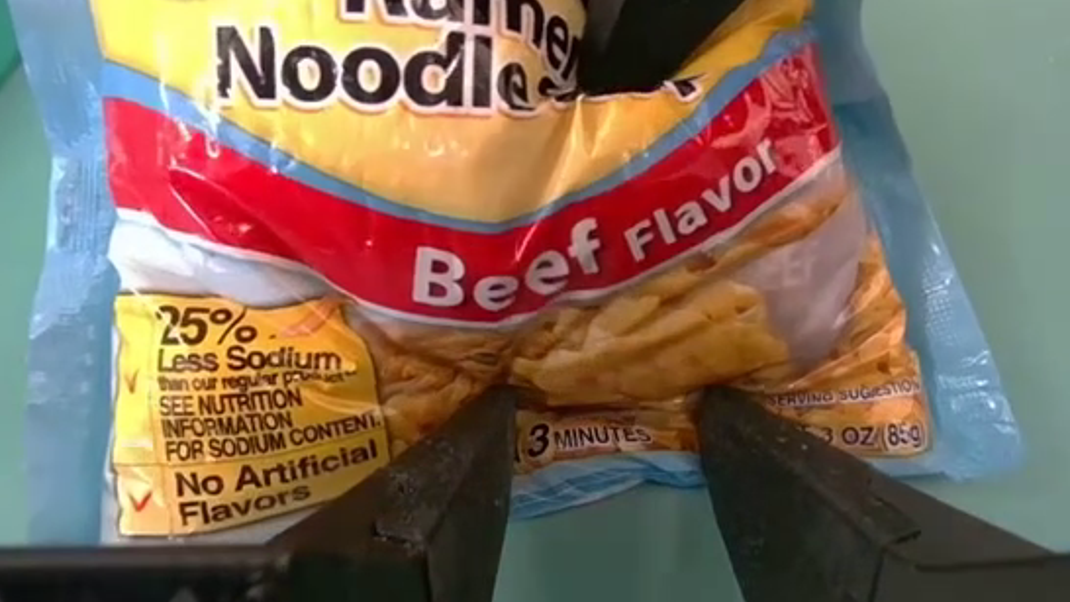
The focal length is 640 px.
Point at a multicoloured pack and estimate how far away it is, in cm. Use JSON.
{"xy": [377, 228], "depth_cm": 8.1}
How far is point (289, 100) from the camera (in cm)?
7.8
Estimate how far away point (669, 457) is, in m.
0.098
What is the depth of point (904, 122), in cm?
12.3
